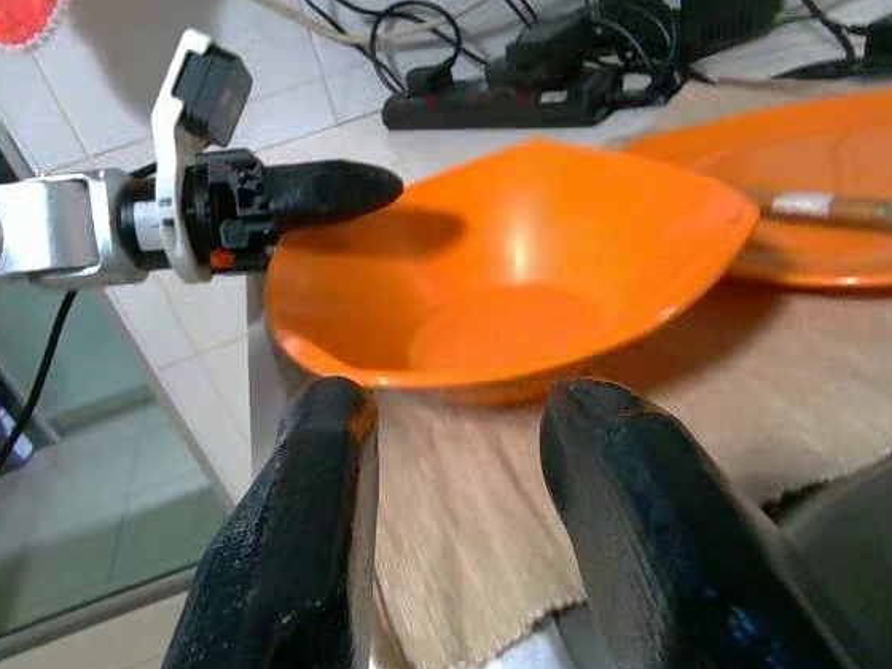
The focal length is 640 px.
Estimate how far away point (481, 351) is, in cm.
29.1
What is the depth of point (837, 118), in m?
0.383
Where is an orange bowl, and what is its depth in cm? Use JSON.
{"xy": [529, 260], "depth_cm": 32.9}
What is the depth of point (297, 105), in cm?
75.0
